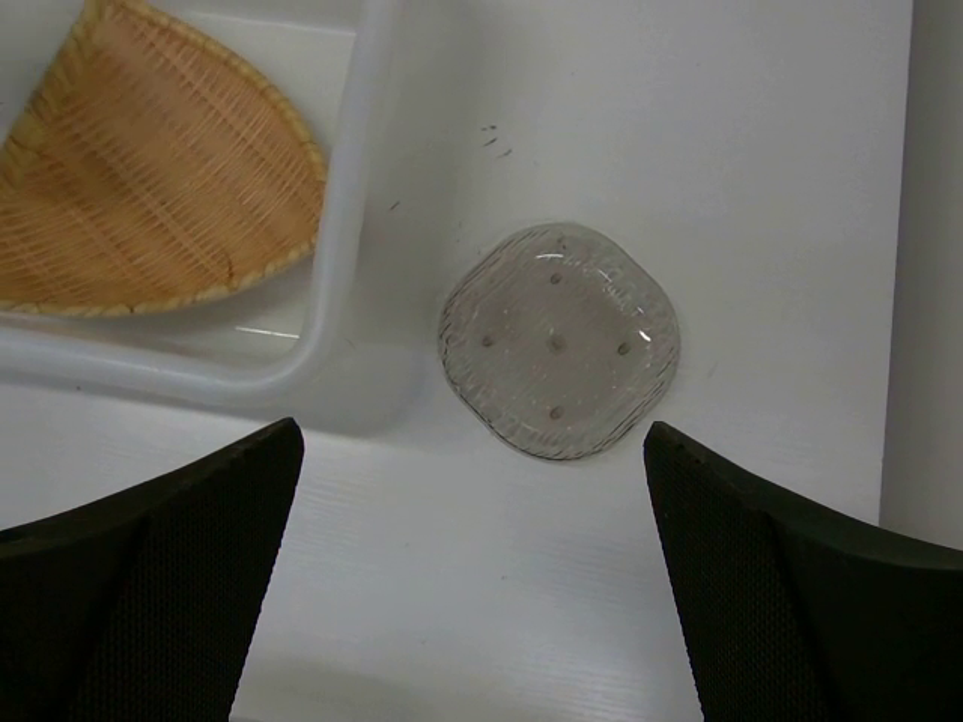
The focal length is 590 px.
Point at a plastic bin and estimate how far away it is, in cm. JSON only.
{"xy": [243, 349], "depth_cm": 38.9}
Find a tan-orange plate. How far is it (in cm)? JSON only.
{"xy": [161, 173], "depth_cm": 38.7}
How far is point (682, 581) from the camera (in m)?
0.118
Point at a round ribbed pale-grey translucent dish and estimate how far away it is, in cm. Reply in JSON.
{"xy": [560, 334], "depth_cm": 39.5}
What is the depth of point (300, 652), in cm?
36.5
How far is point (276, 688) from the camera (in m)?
0.362
